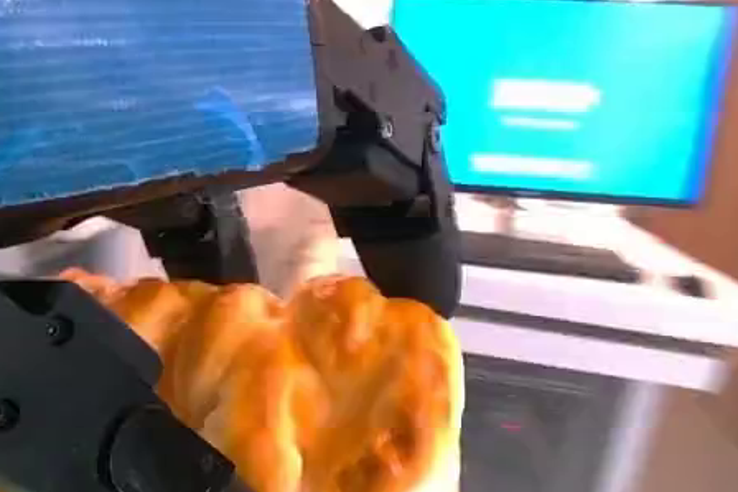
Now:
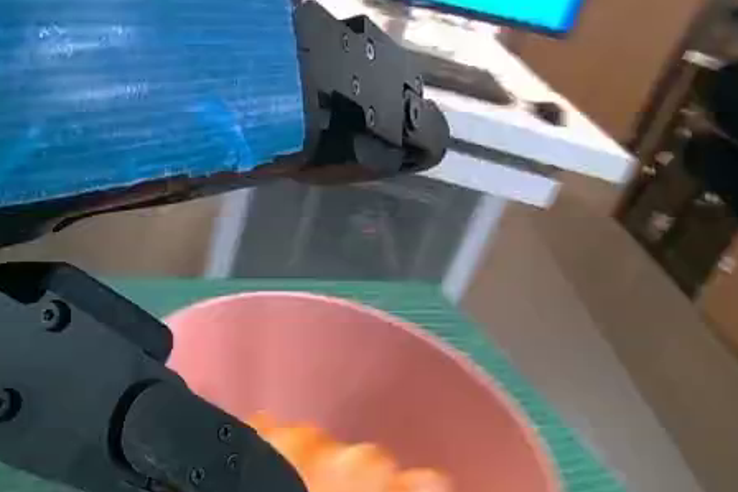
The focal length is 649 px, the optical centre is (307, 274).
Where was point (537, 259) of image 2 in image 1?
[716, 447]
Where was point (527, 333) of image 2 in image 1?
out of view
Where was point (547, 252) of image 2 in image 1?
[727, 439]
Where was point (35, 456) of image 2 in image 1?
on the gripper
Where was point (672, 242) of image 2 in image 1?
out of view
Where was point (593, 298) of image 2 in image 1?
out of view
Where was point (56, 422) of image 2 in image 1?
on the gripper
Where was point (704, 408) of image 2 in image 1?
out of view
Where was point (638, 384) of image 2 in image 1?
out of view
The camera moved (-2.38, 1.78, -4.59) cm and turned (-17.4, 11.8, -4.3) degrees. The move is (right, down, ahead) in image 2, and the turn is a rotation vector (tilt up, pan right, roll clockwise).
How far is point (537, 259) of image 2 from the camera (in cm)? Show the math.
Match in image 1: (716, 447)
Lens distortion: small
Without the rotation = (716, 447) rotated by (17.4, -11.8, 4.3) degrees = (532, 260)
Parallax in x = 532 - 537 = -5 px, too small to triangulate
Depth ≈ 269.0 cm
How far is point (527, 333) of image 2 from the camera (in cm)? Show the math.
Match in image 1: out of view, so can't triangulate
Depth ≈ 215.3 cm
